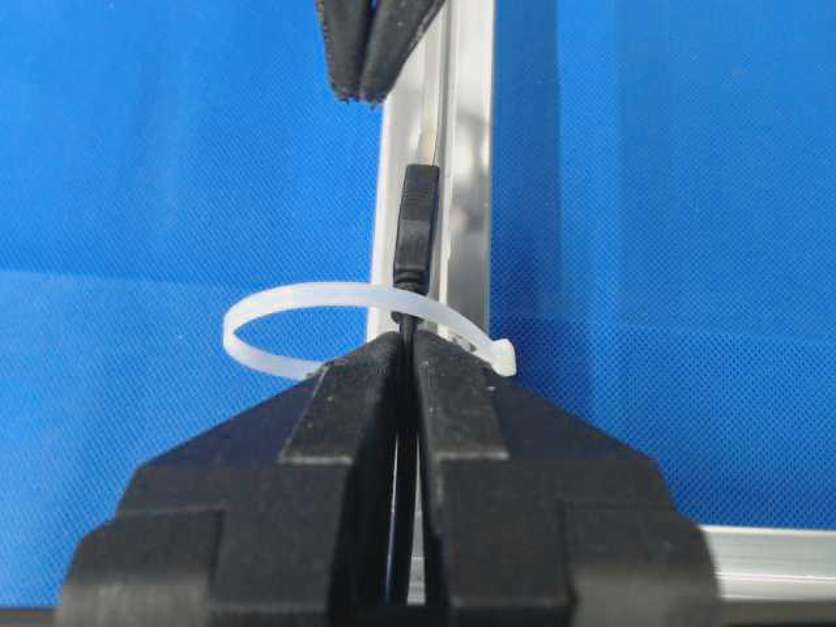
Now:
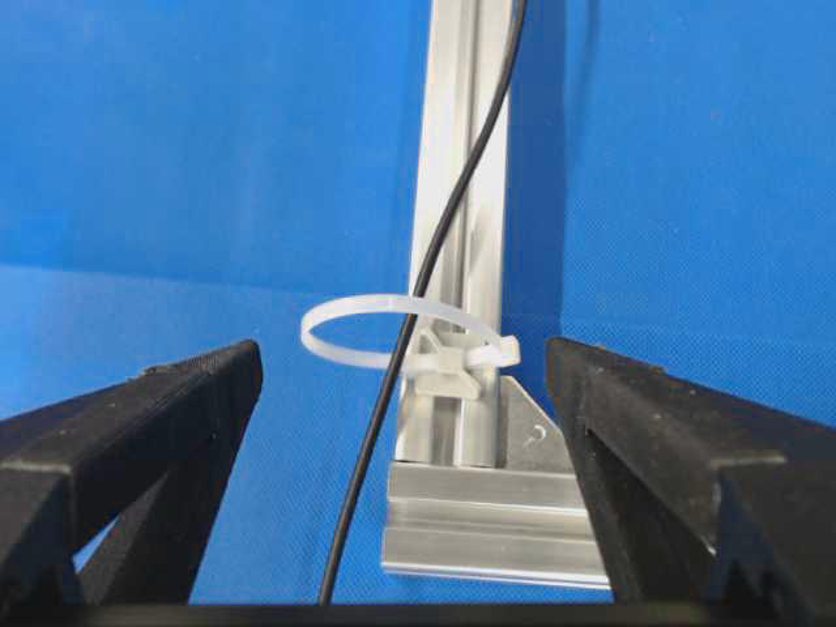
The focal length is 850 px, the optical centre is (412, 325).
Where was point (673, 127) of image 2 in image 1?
[690, 87]
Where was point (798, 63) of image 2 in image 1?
out of view
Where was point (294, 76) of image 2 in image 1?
[230, 26]
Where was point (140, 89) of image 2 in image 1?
[38, 41]
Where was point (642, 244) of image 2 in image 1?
[658, 227]
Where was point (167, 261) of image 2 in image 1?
[66, 251]
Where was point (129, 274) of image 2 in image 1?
[17, 267]
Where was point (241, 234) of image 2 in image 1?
[160, 216]
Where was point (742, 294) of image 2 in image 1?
[784, 287]
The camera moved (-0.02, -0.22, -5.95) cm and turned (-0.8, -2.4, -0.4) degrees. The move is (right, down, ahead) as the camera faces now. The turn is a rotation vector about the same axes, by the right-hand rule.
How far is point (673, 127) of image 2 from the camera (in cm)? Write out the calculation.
In image 1: (690, 87)
Lens distortion: small
Corrected for the turn = (690, 87) rotated by (0.8, 2.4, 0.4) degrees = (733, 73)
Shift in x = 733 − 673 = 60 px
Pixels from centre = 733 − 412 = 321 px
Depth = (focal length × move right − pixels from centre × move ahead) ÷ shift = (850 × (-0.02) − 321 × (-5.95)) ÷ 60 = (-17 − (-1909.95)) ÷ 60 = 1892.95 ÷ 60 = 31.5 cm
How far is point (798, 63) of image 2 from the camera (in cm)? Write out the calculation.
In image 1: out of view, so can't triangulate
Depth ≈ 32.3 cm
